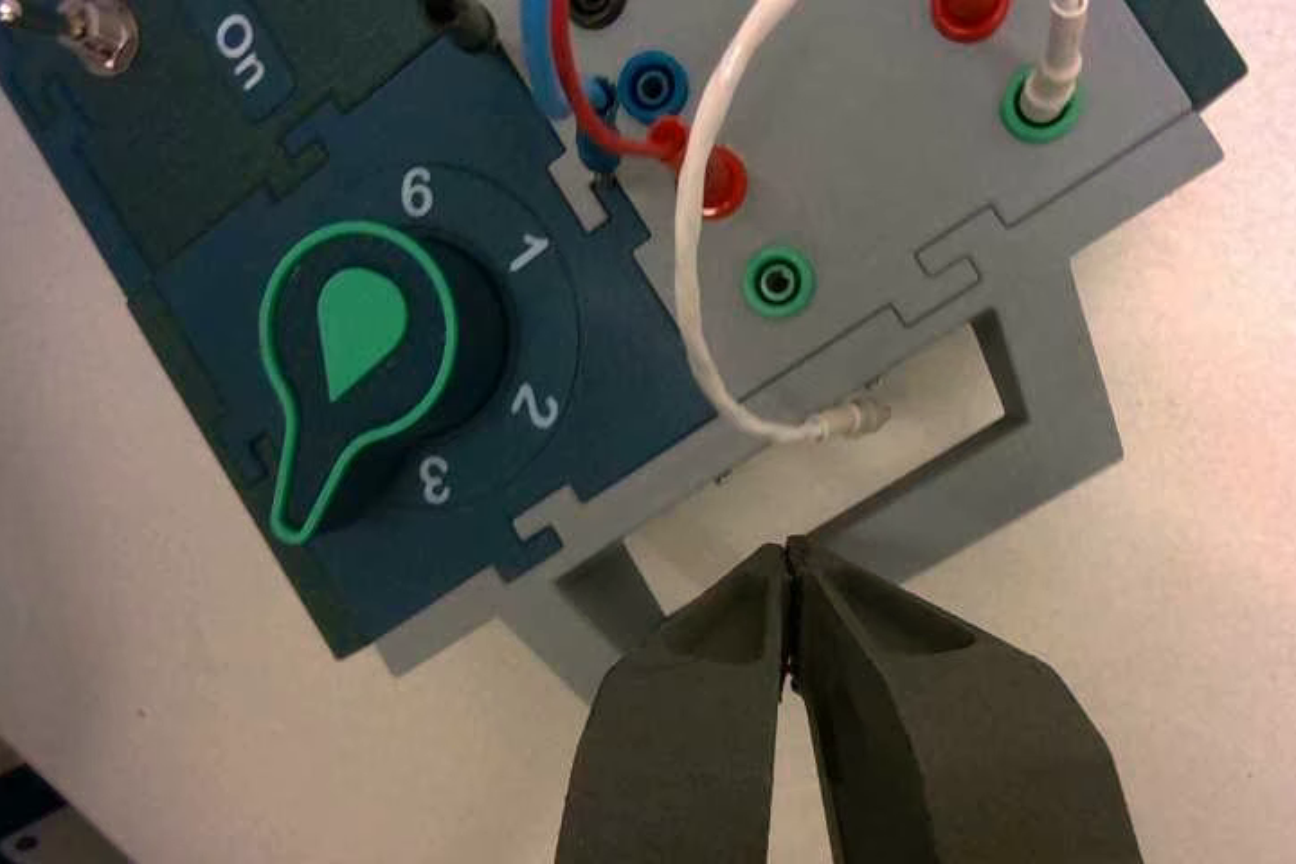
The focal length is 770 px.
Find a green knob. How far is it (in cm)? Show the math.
Position in the image: (351, 386)
Endpoints: (272, 386), (497, 372)
Apparent size = sqrt((497 - 272)^2 + (386 - 372)^2) = 225 px
Real size ≈ 4.2 cm
Depth = focal length * real size / apparent size = 770 * 4.2 / 225 = 14.4 cm
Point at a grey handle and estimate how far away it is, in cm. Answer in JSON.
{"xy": [1048, 434], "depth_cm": 14.4}
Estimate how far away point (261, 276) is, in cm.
17.3
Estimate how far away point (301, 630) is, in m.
0.28
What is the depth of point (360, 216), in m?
0.17
